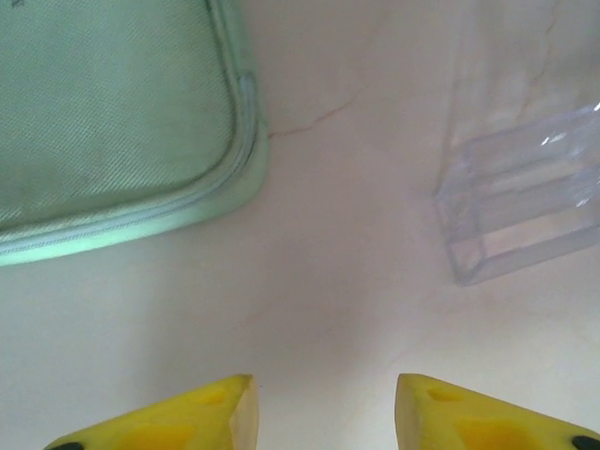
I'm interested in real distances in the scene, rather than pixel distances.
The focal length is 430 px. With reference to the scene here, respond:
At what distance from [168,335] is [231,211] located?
0.287 feet

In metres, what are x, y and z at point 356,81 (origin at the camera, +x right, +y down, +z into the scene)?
(0.038, -0.096, 0.287)

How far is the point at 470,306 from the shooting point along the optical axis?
0.278 metres

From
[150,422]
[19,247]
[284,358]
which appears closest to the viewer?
[150,422]

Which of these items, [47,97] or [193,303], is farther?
[193,303]

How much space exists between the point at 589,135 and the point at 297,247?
217 mm

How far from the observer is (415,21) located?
0.291 metres

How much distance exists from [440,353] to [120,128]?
0.748 ft

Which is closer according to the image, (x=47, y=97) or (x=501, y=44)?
(x=47, y=97)

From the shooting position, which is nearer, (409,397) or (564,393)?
(409,397)

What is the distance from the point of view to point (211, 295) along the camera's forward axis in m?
0.274

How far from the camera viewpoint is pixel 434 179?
0.929 feet

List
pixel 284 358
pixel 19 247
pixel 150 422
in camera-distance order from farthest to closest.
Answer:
pixel 284 358 > pixel 19 247 > pixel 150 422

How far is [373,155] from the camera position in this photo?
283mm

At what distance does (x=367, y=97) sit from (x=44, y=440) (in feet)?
0.975

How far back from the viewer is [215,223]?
27.7cm

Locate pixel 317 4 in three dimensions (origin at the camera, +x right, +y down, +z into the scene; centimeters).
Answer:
(1.2, -14.8, 29.2)

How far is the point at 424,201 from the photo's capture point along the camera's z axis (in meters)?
0.282

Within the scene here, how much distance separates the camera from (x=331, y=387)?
0.271 meters

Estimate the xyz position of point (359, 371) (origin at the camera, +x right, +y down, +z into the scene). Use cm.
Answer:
(3.8, 9.5, 27.3)

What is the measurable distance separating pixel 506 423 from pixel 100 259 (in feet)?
0.856

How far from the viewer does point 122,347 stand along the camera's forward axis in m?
0.270

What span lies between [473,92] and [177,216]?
0.210 metres
